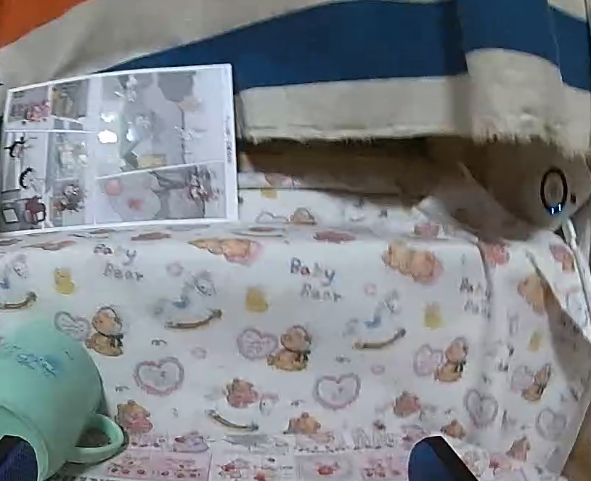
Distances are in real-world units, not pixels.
Going straight from pixel <351, 421> to pixel <358, 330> covers 7.9 cm.
Out of pixel <128, 86> and pixel <351, 421>, the one further from the camera is pixel <128, 86>.
A straight line from pixel <128, 86> to pixel <149, 184> would be 10.5 cm long.
In this image, the depth of pixel <358, 330> is roughly 31.2 cm.
The estimated depth of pixel <149, 184> from the camera is 38.1 cm.
Comparing how far pixel <352, 392> and pixel <58, 474> are from the camera, the farther is pixel <352, 392>.
The distance between the lens and pixel <41, 168> is 36.3 cm.
